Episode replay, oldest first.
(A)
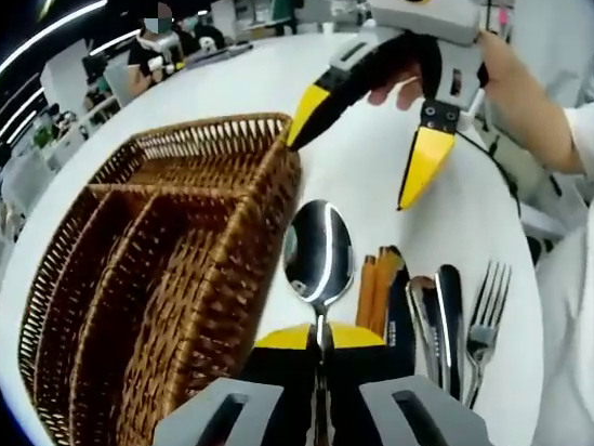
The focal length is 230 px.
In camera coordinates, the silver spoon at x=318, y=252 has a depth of 13 centimetres.
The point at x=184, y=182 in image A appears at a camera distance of 21 centimetres.
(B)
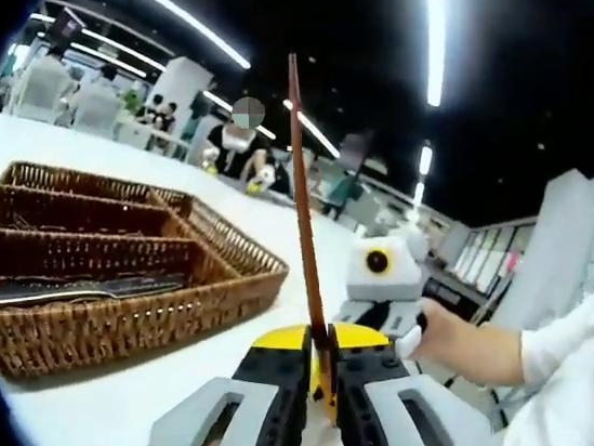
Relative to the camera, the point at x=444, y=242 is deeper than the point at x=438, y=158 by 94 centimetres.
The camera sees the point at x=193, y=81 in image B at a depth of 313 centimetres.
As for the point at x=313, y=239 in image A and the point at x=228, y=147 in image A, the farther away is the point at x=228, y=147 in image A.
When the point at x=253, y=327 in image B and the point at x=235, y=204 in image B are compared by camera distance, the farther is the point at x=235, y=204 in image B.
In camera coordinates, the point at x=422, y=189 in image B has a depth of 441 centimetres.
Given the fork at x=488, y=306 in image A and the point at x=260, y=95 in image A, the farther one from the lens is the point at x=260, y=95 in image A.
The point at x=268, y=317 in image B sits 24 centimetres from the camera.
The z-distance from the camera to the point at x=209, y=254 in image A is 15 centimetres.
